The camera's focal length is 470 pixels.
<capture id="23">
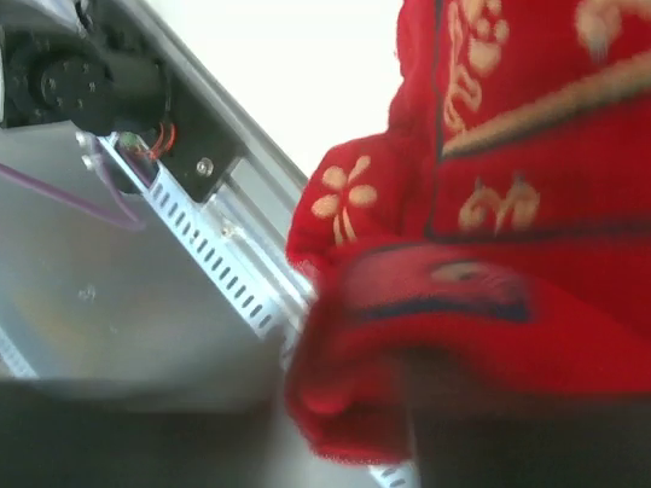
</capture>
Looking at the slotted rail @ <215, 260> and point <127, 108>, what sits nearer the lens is point <127, 108>.
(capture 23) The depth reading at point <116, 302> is 50.4 cm.
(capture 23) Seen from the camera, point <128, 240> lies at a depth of 47.6 cm.
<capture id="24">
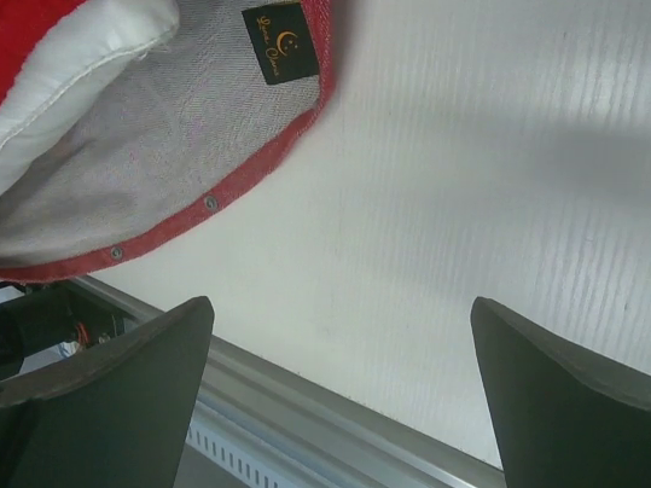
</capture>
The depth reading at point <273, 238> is 34.0 cm.
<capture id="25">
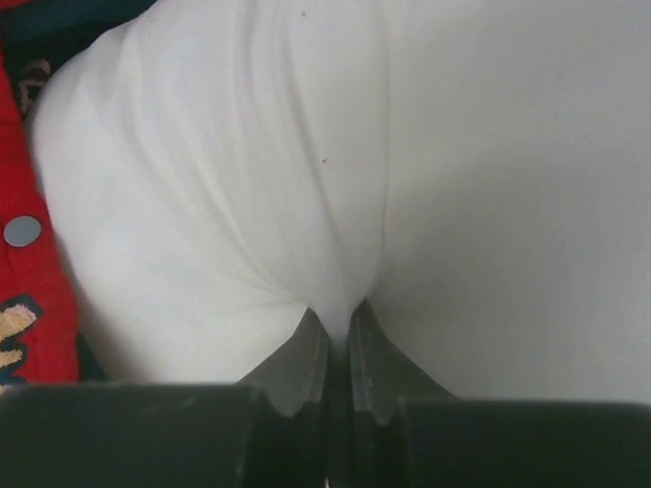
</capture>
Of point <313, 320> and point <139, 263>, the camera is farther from point <139, 263>.
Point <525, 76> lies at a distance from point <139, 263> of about 14.2 cm.
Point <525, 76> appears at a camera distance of 14.5 cm.
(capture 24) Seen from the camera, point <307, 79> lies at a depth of 27.7 cm.
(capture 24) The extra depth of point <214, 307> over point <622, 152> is 19.3 cm.
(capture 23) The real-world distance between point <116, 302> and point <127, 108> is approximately 22.8 cm.
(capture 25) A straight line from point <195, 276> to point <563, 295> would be 12.3 cm long.
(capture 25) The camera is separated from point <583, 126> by 14.2 cm.
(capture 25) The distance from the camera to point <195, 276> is 16.4 cm.
